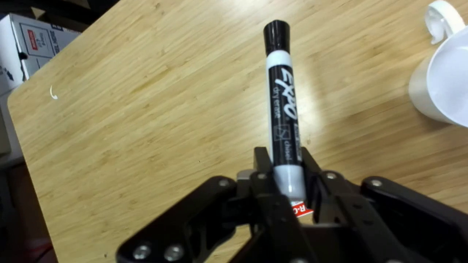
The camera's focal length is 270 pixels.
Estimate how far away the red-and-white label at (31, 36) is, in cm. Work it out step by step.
True span ~ 5.1 cm
Edges: (30, 29), (35, 50)
Span in pixels = sqrt((35 - 30)**2 + (50 - 29)**2) = 22 px
Depth = focal length * true span / span in pixels = 270 * 5.1 / 22 = 62.6 cm
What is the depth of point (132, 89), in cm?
38.4
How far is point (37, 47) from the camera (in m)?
0.613
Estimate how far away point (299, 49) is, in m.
0.293
